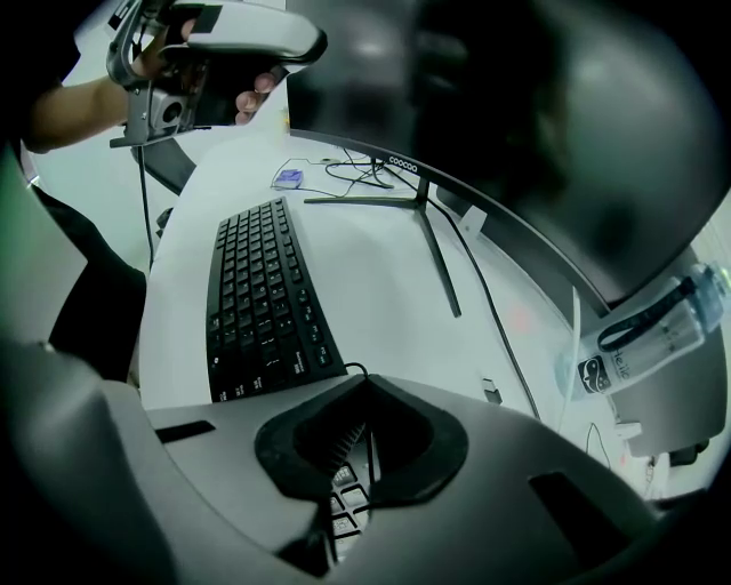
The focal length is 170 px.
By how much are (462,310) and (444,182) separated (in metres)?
0.160

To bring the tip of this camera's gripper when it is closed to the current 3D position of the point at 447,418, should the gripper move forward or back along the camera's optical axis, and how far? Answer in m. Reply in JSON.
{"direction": "back", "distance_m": 0.052}

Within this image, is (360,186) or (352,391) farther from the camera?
(360,186)

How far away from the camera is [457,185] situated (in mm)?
168

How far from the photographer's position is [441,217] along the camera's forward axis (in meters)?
0.315

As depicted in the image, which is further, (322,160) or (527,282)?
(322,160)

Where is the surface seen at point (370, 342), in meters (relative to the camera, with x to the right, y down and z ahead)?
(0.004, 0.054, 0.175)

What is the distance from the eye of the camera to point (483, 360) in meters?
0.170

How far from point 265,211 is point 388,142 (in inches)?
8.36

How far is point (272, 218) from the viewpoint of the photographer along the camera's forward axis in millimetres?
234

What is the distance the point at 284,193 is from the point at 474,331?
43.5cm

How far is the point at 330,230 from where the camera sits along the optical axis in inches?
10.51

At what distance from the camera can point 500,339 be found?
7.31 inches

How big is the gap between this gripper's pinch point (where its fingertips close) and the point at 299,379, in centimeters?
5.1

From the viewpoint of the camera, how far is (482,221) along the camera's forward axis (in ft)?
0.922

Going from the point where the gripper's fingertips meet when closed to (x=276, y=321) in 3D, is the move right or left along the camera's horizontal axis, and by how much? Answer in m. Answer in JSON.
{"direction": "left", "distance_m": 0.076}

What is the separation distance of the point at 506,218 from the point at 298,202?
344 mm

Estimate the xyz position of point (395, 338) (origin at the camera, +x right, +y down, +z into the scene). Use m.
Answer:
(0.031, 0.052, 0.179)

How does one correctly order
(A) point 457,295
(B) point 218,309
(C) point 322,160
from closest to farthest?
(B) point 218,309
(A) point 457,295
(C) point 322,160

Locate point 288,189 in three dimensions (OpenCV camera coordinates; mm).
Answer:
(-181, -235, 346)

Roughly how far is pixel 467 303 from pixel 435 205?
0.631ft

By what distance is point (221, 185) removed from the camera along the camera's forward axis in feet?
1.190

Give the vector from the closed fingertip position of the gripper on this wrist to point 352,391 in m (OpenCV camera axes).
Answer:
(-0.001, 0.006, -0.014)

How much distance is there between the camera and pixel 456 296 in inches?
8.09

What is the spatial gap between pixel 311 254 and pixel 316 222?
77 mm

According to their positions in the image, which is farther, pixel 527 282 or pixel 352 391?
pixel 527 282

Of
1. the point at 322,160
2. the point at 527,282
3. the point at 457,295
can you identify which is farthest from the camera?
the point at 322,160
